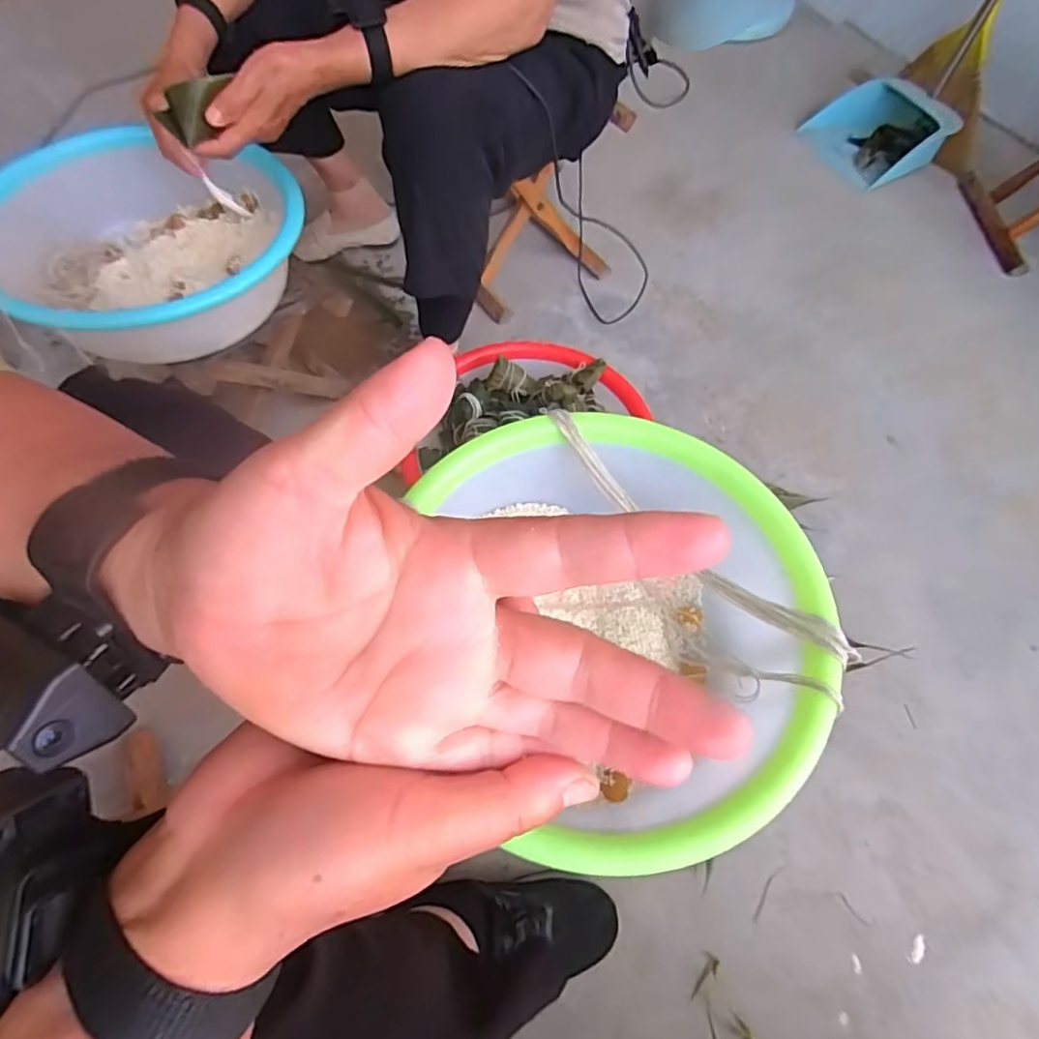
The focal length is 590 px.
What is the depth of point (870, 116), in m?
1.25
